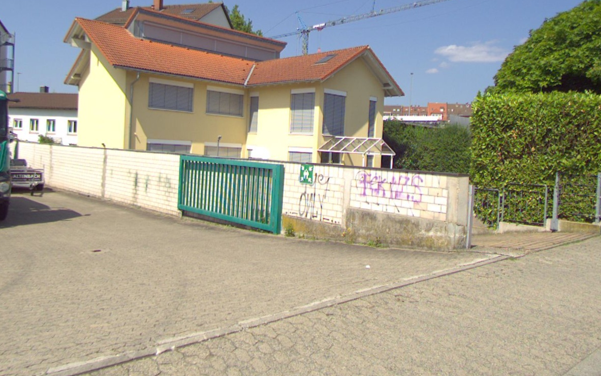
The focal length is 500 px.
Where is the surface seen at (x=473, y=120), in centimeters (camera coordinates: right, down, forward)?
(420, -160, 1269)

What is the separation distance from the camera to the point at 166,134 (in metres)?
27.6

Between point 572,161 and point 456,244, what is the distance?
14.5 feet

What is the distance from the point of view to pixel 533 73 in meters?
13.2

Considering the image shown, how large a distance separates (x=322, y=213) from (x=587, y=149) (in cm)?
560

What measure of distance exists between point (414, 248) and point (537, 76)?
6.91 m

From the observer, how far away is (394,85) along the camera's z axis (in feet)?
101

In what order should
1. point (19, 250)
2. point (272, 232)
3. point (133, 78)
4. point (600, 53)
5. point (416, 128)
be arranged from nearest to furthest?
1. point (19, 250)
2. point (272, 232)
3. point (600, 53)
4. point (133, 78)
5. point (416, 128)

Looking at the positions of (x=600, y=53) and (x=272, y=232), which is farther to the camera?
(x=600, y=53)

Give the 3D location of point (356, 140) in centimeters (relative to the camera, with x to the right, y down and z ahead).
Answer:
(323, -267, 2975)

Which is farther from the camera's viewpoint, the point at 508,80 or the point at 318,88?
the point at 318,88

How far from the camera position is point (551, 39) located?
13.2 m

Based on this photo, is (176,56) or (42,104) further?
(42,104)

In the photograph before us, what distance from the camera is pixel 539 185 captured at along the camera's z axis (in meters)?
11.6

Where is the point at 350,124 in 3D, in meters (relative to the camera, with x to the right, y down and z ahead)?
(2.84, -3.52, 29.26)

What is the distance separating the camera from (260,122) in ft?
101

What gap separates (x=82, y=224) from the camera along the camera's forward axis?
12.3m

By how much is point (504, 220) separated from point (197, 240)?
7.64m

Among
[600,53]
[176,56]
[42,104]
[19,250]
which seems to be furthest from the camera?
[42,104]

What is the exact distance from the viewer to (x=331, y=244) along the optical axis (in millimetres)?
9622

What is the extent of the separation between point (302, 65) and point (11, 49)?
166ft

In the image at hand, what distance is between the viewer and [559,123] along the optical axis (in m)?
11.1

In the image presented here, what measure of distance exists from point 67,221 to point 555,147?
38.1 feet
